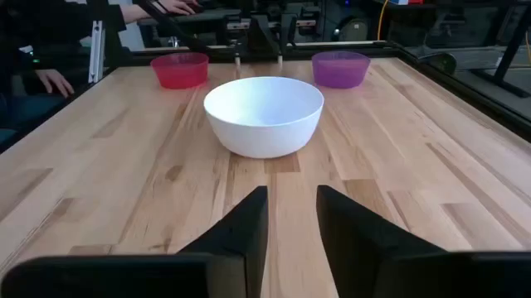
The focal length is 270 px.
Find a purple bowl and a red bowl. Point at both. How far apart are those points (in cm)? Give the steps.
Purple bowl: pixel (340, 66), depth ≈ 51.8 cm
Red bowl: pixel (181, 69), depth ≈ 53.5 cm
Offset in the image plane ≈ 31.3 cm
Depth offset = 53.5 − 51.8 = 1.7 cm
Total distance = √(offset in the image plane² + depth offset²) = √(31.3² + 1.7²) = 31.3 cm
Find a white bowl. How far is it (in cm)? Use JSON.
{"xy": [264, 108], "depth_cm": 43.0}
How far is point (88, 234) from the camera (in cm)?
25.8
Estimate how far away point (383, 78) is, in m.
0.585
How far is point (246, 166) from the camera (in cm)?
33.9
